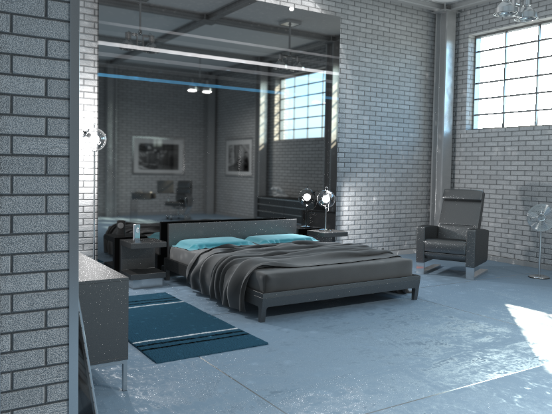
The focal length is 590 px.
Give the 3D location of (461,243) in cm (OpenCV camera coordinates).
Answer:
(232, 46, 738)

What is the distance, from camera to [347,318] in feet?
17.5

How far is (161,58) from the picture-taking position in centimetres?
691

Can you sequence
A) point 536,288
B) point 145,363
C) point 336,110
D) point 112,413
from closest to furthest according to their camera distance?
point 112,413, point 145,363, point 536,288, point 336,110

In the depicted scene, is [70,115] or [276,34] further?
[276,34]

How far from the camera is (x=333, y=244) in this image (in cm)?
691

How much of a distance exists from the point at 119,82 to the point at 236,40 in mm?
1633

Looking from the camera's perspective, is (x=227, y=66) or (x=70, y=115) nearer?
(x=70, y=115)

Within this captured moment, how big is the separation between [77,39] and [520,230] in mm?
7715

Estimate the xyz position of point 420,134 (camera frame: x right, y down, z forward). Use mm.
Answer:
(2330, -1171, 9484)

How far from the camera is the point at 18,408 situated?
7.20ft

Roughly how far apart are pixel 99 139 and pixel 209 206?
5.73 ft

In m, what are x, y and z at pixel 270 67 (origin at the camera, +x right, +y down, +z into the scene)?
(-0.07, -1.84, 7.72)

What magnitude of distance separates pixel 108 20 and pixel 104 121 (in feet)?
3.72

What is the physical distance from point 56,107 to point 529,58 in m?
8.02

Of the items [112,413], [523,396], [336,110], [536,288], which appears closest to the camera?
[112,413]

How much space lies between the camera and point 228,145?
24.5 ft

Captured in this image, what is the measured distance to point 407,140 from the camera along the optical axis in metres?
9.34

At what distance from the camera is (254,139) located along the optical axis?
7.66m

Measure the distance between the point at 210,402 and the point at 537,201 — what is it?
6.48 m

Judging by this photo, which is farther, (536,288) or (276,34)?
(276,34)

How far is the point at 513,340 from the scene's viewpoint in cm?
473

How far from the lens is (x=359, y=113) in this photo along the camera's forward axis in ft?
28.8
